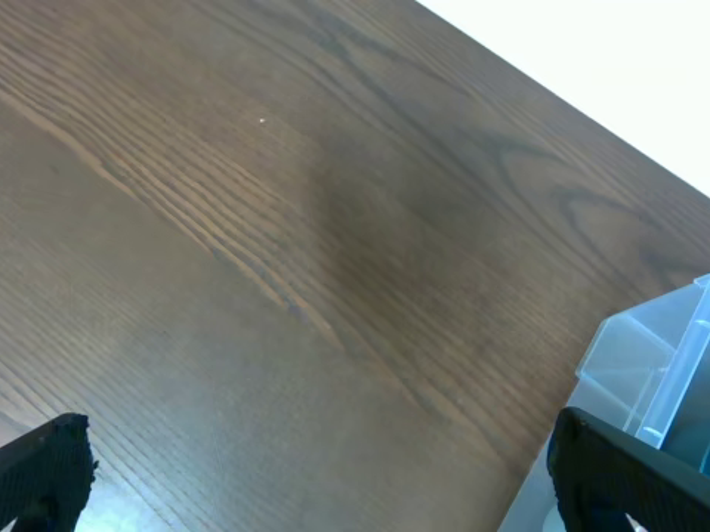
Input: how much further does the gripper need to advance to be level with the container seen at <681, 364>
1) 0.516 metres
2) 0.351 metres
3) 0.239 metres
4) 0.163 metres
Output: 4) 0.163 metres
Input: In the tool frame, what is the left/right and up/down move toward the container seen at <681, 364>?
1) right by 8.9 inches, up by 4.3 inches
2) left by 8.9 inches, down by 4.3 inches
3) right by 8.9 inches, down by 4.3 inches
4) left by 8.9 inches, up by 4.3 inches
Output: 3) right by 8.9 inches, down by 4.3 inches
